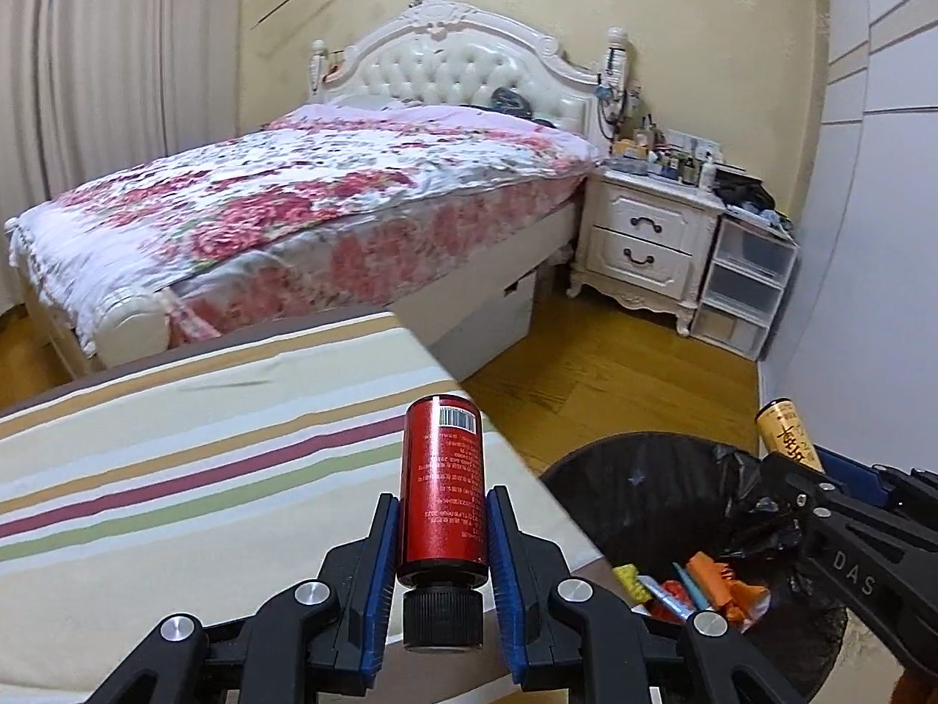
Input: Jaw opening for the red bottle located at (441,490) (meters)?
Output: The span of the red bottle located at (441,490) from edge to edge is 0.021 meters.
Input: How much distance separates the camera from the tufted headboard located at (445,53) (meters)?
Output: The tufted headboard located at (445,53) lies at roughly 1.804 meters from the camera.
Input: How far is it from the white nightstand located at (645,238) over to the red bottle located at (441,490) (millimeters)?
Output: The direct distance between the white nightstand located at (645,238) and the red bottle located at (441,490) works out to 1706 millimeters.
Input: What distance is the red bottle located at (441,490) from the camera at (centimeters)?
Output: Measured from the camera, the red bottle located at (441,490) is 11.1 centimeters away.
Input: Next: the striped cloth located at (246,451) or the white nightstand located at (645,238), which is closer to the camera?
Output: Of the striped cloth located at (246,451) and the white nightstand located at (645,238), the shallower in depth is the striped cloth.
